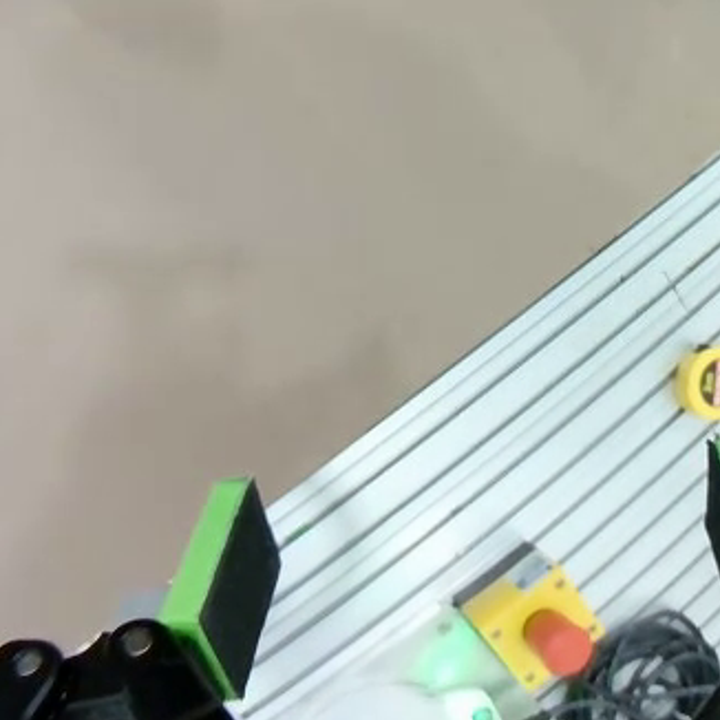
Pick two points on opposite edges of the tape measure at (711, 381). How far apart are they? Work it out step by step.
Actual size ~ 5.9 cm
Endpoints: (711, 347), (711, 420)
Size in pixels = 420 - 347 = 73 px
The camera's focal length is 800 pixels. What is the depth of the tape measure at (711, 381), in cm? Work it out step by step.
Depth = focal length * actual size / size in pixels = 800 * 5.9 / 73 = 64.7 cm
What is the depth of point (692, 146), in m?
0.479
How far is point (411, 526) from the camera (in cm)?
55.7
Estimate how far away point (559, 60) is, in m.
0.449
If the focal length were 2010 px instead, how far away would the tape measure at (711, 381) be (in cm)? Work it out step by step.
Depth = focal length * actual size / size in pixels = 2010 * 5.9 / 73 = 162.5 cm
